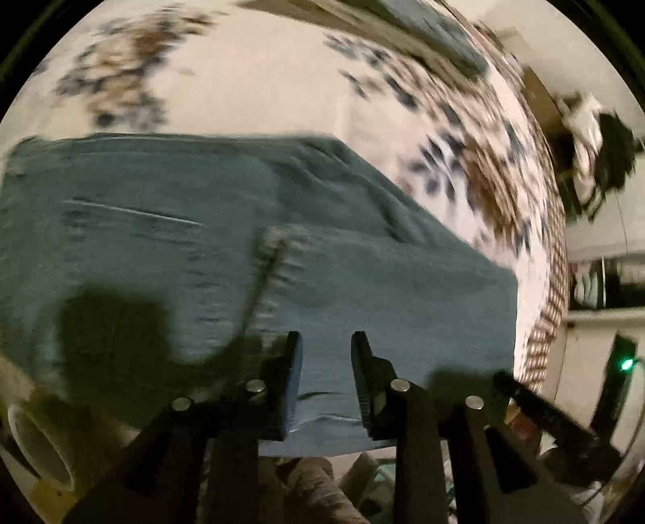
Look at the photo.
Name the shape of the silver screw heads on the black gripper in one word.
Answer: Round
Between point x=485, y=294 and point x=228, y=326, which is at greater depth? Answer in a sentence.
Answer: Point x=485, y=294 is the farther one.
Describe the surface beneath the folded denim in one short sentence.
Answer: It is lying on a pale fabric with a floral print.
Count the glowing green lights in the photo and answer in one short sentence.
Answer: There is one glowing green light.
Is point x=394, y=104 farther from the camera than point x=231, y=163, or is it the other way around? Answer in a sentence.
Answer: Point x=394, y=104 is the more distant one.
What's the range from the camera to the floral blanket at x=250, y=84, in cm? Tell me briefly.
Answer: Roughly 15.4 centimeters.
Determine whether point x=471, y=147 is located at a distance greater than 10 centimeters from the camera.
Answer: yes
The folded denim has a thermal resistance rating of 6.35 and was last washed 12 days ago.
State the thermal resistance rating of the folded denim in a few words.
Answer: A rating of 6.35
